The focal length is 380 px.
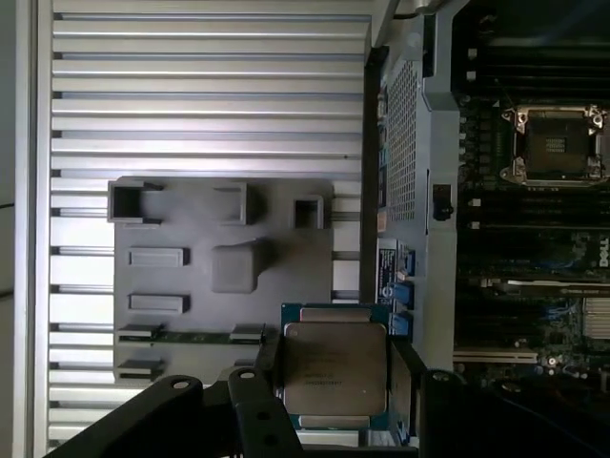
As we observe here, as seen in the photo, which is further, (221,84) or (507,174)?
(221,84)

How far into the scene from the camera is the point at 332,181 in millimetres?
377

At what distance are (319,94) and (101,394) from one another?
380mm

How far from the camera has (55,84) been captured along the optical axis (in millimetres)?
381

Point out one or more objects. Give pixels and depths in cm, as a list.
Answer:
- fixture plate [191, 276]: 37.5 cm

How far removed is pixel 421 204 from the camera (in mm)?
215

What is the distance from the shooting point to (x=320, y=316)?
0.522 feet

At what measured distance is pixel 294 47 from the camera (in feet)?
1.231

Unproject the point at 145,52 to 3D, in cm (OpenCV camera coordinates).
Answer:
(-16.3, -18.3, 37.9)

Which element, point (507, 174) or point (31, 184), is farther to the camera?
point (31, 184)

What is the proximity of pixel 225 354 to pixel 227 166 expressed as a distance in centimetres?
18.8

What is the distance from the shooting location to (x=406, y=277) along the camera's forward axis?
0.240 m

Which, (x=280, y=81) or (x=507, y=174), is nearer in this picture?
(x=507, y=174)

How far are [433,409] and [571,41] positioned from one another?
0.395m

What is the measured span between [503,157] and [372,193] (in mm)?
128

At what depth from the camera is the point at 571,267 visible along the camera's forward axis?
35.5cm

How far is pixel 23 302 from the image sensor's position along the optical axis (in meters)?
0.384

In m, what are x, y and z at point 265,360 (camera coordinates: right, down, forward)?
(-0.014, 0.044, 0.131)
